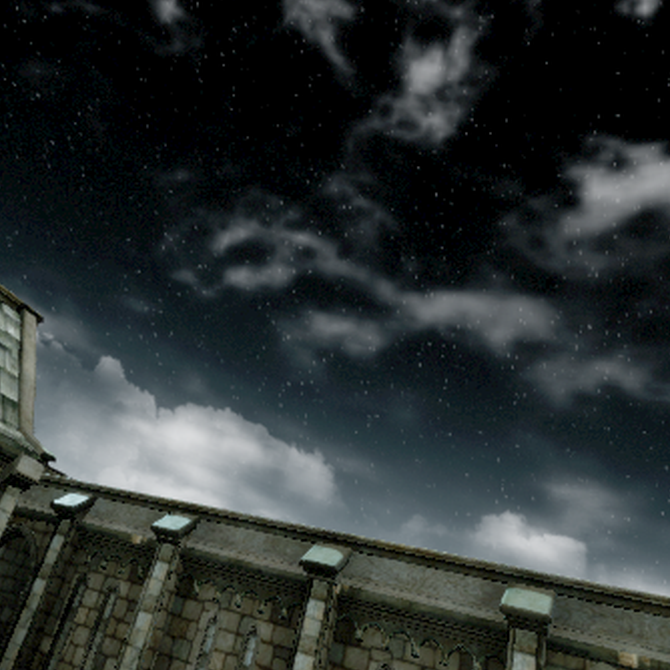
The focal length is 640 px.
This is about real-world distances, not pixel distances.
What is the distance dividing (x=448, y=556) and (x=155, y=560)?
20.7 ft

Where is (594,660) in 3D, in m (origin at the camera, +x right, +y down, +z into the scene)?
(3.97, 5.06, 11.09)

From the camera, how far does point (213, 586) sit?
14002mm

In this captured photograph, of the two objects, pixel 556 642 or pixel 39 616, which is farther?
pixel 39 616

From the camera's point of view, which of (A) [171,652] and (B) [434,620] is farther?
(A) [171,652]

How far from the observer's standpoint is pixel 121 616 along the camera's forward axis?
14337mm

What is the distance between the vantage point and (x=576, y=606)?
1165 cm

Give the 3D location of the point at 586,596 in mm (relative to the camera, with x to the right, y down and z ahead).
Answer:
(4067, 4282, 11604)

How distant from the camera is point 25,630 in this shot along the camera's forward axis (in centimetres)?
1449

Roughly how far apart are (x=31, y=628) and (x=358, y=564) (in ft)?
25.2

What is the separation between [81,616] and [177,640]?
267 centimetres

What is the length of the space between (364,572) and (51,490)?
881 cm

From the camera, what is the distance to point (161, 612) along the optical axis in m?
13.8

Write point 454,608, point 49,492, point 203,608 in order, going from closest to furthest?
point 454,608 < point 203,608 < point 49,492

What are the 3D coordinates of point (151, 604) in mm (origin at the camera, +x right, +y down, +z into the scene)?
(-3971, 5656, 13794)

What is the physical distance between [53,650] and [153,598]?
296cm

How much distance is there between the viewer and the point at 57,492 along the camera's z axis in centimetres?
1655

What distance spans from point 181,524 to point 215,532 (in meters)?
0.78

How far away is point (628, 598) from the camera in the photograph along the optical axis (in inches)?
447

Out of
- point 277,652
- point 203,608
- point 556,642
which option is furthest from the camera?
point 203,608

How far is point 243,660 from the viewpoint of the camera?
13.1 meters

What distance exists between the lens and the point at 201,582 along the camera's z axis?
46.1 ft

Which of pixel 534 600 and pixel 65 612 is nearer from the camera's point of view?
pixel 534 600
